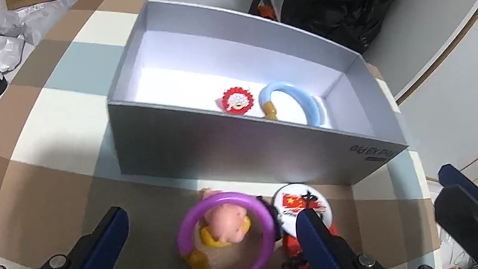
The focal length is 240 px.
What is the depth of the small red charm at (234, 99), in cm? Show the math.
Actual size ≈ 2.2 cm
Endpoints: (222, 98), (253, 102)
Size in the image = sqrt((253 - 222)^2 + (102 - 98)^2) = 31 px
Distance = focal length * actual size / size in the image = 240 * 2.2 / 31 = 17.0 cm
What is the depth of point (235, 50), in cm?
17.2
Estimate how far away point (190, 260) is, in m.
0.106
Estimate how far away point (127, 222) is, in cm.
10.3
